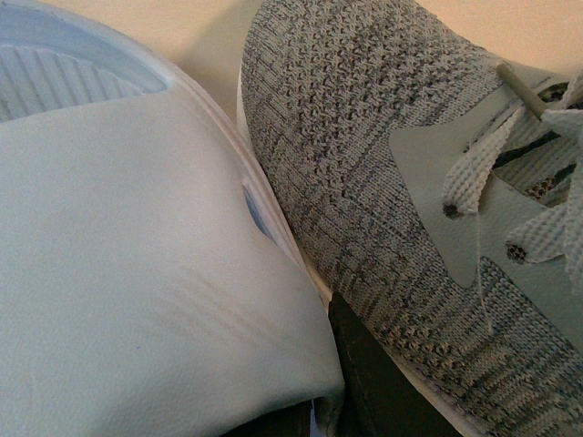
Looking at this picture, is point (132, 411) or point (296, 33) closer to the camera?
point (132, 411)

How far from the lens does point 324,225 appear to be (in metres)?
0.10

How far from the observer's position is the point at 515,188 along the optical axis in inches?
2.79

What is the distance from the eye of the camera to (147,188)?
7.1 cm

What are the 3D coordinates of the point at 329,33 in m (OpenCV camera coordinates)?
(0.010, -0.052, 0.099)

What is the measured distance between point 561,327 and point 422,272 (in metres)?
0.03

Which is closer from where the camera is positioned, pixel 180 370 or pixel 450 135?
pixel 180 370

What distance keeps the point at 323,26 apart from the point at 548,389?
0.10 meters

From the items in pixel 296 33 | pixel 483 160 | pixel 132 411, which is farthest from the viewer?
pixel 296 33

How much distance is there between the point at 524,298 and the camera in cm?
7.0

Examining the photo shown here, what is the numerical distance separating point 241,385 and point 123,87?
0.08m

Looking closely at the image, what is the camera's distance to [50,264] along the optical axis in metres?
0.06

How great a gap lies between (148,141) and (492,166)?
7.2 centimetres

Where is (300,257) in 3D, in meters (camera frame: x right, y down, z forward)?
(0.002, 0.009, 0.095)

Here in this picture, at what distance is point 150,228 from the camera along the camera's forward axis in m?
0.07

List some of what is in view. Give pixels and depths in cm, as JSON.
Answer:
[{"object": "sneaker", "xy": [410, 182], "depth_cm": 8.2}]

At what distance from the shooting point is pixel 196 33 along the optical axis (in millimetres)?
140

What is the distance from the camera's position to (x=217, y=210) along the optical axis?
0.07m
